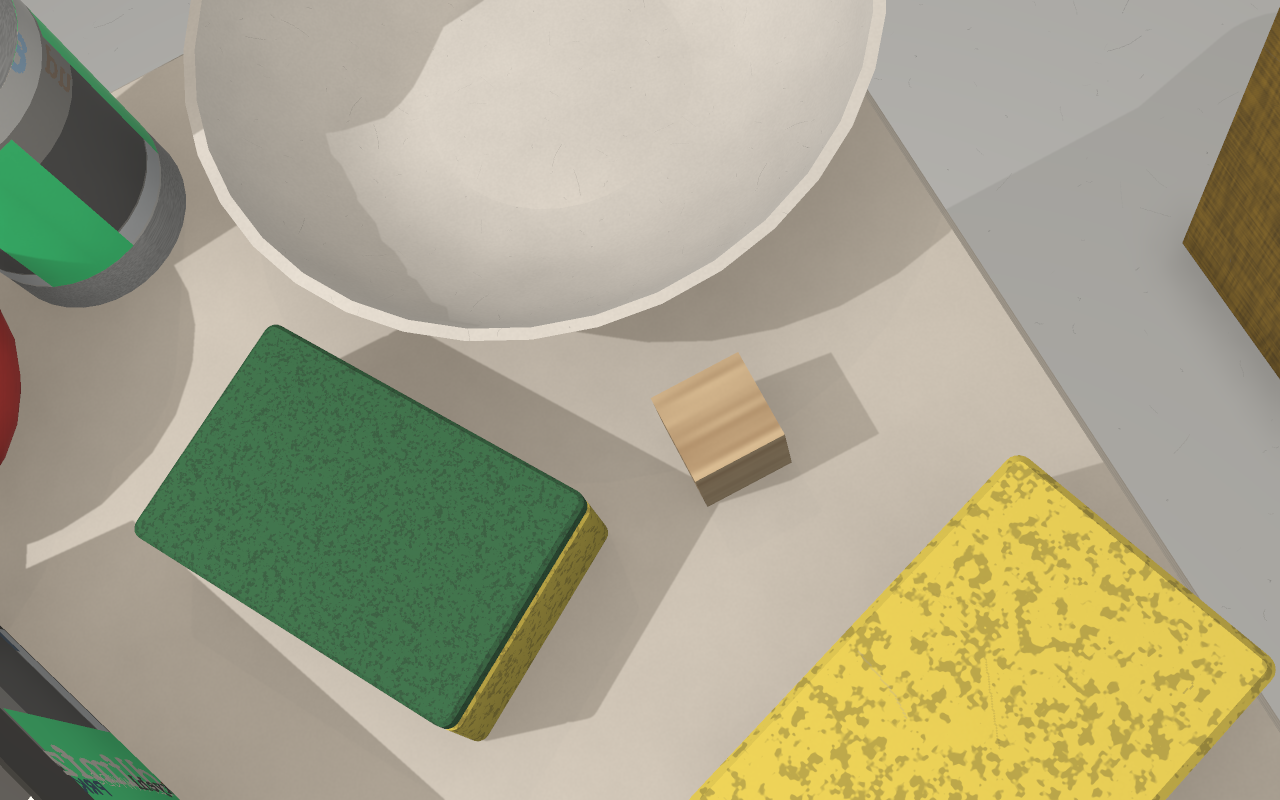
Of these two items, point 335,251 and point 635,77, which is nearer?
point 335,251

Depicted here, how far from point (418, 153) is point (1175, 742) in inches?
9.29

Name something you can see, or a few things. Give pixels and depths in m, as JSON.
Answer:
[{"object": "sponge", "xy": [375, 531], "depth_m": 0.344}]

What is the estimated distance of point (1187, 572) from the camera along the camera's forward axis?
1002 millimetres

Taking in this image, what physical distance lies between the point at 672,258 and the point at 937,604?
106 millimetres

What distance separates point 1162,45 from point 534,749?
93.5cm

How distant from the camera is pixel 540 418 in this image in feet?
1.250

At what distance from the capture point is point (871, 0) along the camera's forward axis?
1.168 ft

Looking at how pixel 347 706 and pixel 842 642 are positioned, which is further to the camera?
pixel 347 706

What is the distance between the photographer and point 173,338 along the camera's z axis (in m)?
0.405

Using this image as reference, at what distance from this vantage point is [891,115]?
3.744ft

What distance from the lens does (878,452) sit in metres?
0.364

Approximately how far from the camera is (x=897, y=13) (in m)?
1.168

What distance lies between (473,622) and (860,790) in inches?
3.54

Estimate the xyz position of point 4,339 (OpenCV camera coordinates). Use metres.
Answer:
(-0.156, -0.015, 0.374)

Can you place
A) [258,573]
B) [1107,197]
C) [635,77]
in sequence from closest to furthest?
1. [258,573]
2. [635,77]
3. [1107,197]

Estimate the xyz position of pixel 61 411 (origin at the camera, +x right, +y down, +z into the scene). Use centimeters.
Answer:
(-15.3, 0.3, 40.4)

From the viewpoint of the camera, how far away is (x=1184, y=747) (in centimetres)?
30.4
